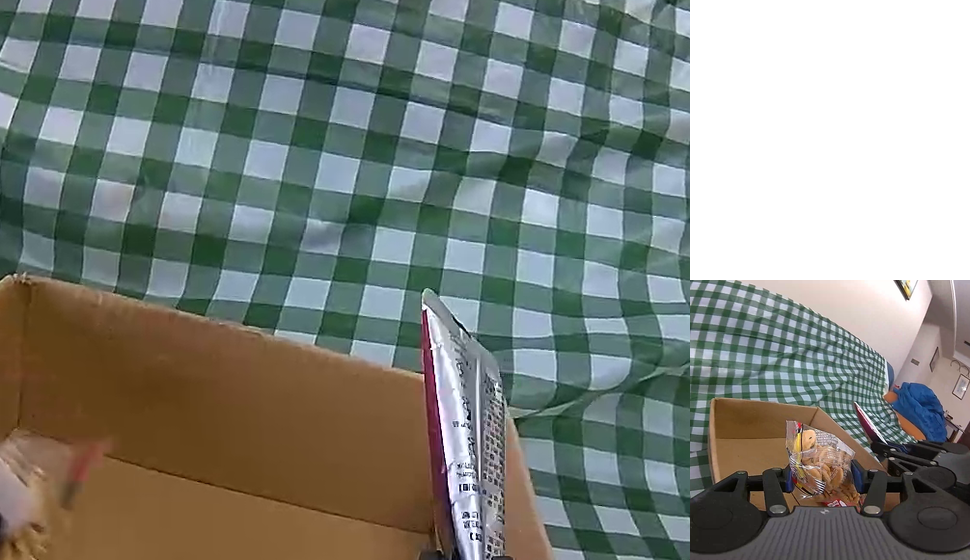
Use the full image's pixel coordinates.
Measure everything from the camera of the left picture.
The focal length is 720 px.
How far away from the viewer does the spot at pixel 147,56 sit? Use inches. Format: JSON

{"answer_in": 23.3}

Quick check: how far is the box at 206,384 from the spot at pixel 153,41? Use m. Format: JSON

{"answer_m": 0.353}

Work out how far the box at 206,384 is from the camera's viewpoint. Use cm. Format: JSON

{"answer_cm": 37.7}

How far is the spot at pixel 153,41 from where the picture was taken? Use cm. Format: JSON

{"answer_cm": 59.2}

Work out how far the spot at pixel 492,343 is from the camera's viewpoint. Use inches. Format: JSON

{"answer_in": 21.4}

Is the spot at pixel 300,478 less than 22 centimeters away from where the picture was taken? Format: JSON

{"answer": false}

